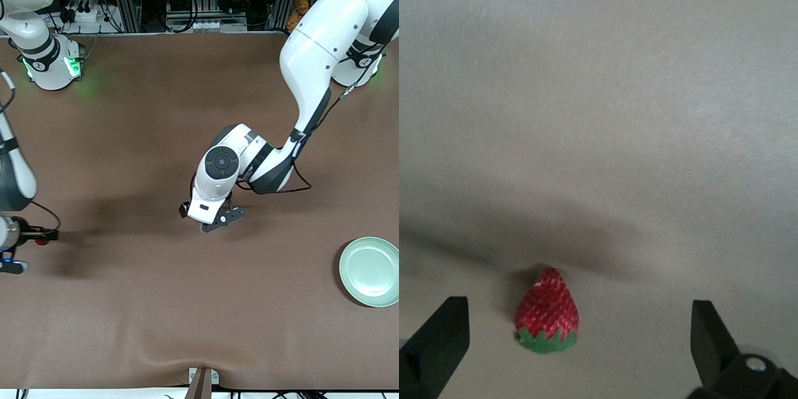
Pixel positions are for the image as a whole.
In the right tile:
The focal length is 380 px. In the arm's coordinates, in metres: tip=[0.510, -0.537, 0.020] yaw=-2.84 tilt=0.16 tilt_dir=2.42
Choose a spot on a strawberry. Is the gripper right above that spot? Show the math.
Strawberry: pixel (547, 313)
Spot straight below the gripper: (580, 307)
Offset right in the picture ≈ -0.014 m
Offset up in the picture ≈ 0.005 m
Picture right, in the arm's axes = (cos(yaw), sin(yaw)) = (cos(-2.84), sin(-2.84)) = (-0.955, -0.297)
Picture up, in the arm's axes = (-sin(yaw), cos(yaw)) = (0.297, -0.955)
Move = offset right * picture right + offset up * picture up = -0.014 * (-0.955, -0.297) + 0.005 * (0.297, -0.955) = (0.015, -0.001) m
New position = tip + move = (0.510, -0.537) + (0.015, -0.001) = (0.525, -0.538) m
Distance to move = sqrt(0.015^2 + (-0.001)^2) = 0.015 m
Lined up (within 0.02 m)? 0.015 < 0.02, so yes
